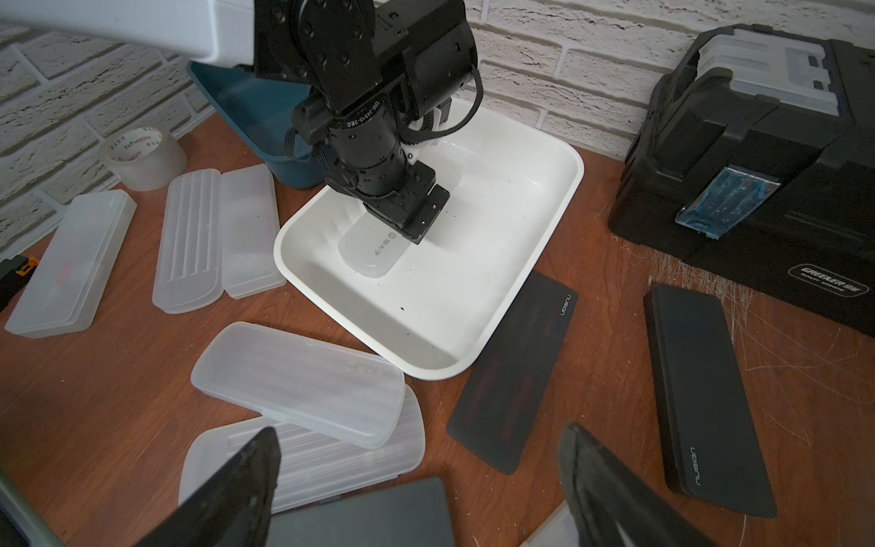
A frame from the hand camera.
Operator: keeping the gripper still, which horizontal direction in the frame should the smooth frosted case at <303, 378> go to line up with it?
Robot: right
Operator: Looking at this image, which object is closer to the gripper's fingertips: the ribbed frosted case at <341, 454> or the black toolbox at <758, 141>?
Robot: the ribbed frosted case
Operator: How do I get the black case at <515, 374> to the location of the ribbed frosted case at <341, 454>? Answer in camera directions: left/right, up/down, forward/back.
Robot: left: 0.169 m, then down: 0.061 m, then back: 0.027 m
